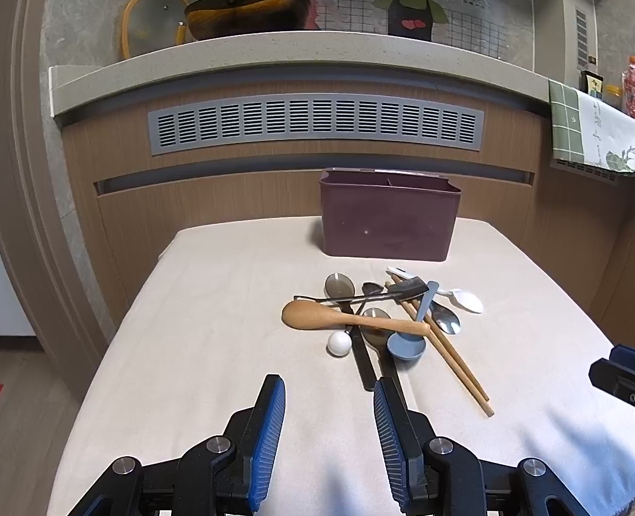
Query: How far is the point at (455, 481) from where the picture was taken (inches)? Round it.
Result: 2
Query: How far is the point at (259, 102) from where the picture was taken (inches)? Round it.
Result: 19
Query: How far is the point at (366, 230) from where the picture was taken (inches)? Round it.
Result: 17
